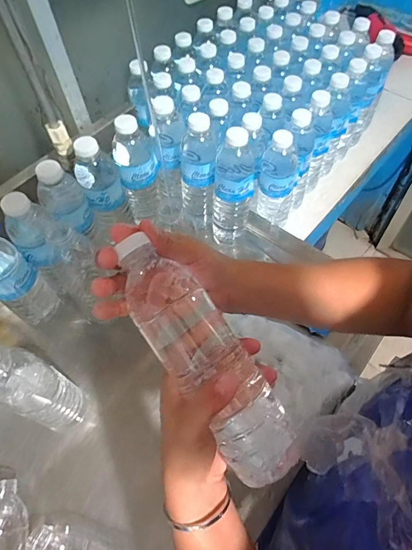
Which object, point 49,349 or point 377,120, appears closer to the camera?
point 49,349

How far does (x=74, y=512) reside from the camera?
47.7cm

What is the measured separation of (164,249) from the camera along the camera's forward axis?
0.309m

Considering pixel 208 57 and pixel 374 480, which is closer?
pixel 374 480

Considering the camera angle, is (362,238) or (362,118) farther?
(362,238)

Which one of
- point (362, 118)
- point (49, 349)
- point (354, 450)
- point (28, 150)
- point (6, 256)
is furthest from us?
point (362, 118)

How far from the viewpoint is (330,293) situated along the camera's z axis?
0.374 m

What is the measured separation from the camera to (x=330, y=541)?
276 mm

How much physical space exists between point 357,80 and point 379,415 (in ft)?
2.078

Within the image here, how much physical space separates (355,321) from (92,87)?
61.1 centimetres

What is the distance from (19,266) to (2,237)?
0.139ft

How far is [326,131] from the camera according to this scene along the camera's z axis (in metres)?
0.688

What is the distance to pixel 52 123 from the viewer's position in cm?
54.7

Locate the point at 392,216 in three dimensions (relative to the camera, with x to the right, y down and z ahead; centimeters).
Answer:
(82.2, -25.6, 159.3)

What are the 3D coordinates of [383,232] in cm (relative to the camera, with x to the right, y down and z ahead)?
(81.5, -19.4, 165.6)

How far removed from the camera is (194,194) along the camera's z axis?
0.667 meters

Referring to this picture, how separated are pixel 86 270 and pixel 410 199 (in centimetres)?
146.9

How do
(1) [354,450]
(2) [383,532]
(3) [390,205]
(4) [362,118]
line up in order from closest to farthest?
1. (2) [383,532]
2. (1) [354,450]
3. (4) [362,118]
4. (3) [390,205]

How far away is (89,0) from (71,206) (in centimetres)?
34.5

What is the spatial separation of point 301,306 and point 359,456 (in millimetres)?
147

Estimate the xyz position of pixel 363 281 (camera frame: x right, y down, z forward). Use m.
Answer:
(0.164, 0.007, 0.375)

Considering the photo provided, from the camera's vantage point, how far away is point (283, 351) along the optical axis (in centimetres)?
50.9

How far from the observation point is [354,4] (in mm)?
1104
